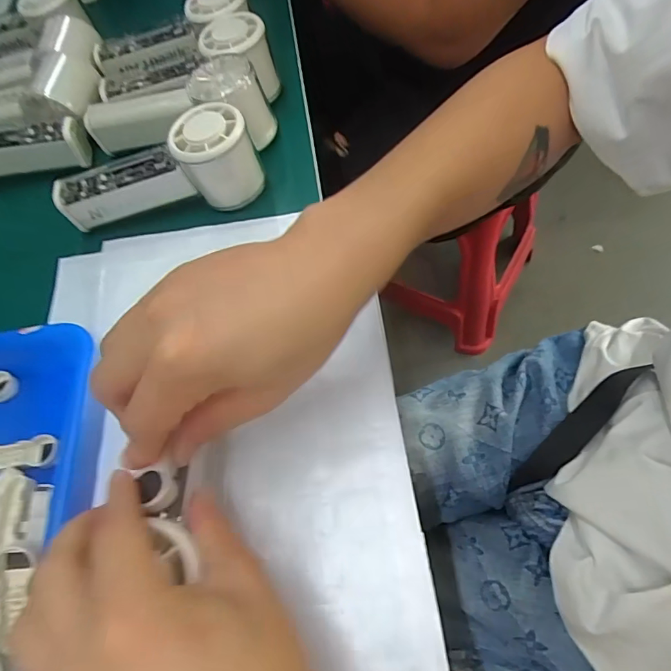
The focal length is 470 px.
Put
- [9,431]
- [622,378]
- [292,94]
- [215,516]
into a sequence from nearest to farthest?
[215,516]
[9,431]
[622,378]
[292,94]

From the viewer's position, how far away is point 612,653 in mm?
314

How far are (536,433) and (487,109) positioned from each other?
0.254 metres

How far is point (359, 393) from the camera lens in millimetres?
283

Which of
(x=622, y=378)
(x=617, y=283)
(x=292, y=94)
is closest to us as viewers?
(x=622, y=378)

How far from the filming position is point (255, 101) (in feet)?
1.233

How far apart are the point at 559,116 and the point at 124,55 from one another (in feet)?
1.305

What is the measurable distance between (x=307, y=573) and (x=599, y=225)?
1.169 metres

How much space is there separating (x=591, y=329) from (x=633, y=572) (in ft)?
0.674

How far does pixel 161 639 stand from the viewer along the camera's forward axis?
152 millimetres

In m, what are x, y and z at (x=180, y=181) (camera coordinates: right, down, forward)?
(-0.118, -0.118, 0.357)

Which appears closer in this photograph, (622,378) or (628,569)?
(628,569)

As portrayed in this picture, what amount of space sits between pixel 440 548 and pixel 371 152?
1.591ft

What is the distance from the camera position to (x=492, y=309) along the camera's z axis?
100.2 cm

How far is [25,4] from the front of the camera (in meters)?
0.464

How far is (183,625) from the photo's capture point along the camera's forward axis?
6.20 inches

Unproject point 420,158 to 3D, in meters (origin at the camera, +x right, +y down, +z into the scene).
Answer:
(0.043, -0.089, 0.236)

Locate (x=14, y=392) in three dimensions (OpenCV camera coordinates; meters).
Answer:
(-0.217, 0.039, 0.316)

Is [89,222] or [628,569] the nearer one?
[628,569]

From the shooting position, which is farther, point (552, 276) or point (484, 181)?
point (552, 276)

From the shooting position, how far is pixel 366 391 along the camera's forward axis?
283 mm

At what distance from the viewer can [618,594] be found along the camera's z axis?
0.313 m

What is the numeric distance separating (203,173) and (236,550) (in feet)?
0.895
